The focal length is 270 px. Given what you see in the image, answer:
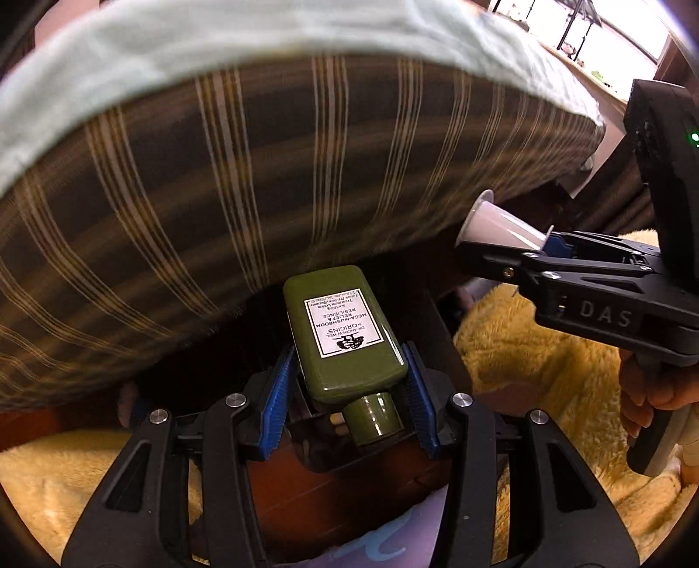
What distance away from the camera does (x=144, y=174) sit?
64 mm

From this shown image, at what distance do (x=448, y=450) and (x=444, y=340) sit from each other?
8.88 inches

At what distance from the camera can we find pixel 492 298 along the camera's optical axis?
0.352m

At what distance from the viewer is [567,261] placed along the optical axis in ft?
0.266

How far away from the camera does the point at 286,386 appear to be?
0.316 feet

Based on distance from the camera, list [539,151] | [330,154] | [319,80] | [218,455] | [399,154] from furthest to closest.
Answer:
[539,151]
[399,154]
[330,154]
[319,80]
[218,455]

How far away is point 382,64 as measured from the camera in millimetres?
80

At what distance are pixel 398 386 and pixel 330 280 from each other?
0.056 meters

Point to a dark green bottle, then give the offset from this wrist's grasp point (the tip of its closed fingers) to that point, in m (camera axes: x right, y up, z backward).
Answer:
(342, 334), offset (-0.003, 0.014, 0.025)

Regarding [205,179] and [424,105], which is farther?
[424,105]

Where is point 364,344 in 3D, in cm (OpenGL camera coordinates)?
(0.6, -2.4, -10.3)

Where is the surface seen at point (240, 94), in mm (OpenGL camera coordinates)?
(-35, 60, -66)

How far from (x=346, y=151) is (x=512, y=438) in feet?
0.407

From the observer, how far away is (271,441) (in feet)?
0.233

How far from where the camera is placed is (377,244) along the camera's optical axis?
0.214m

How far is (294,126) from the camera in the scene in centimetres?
8.5

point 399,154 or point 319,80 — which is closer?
point 319,80

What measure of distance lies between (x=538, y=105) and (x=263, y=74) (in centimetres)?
21.3
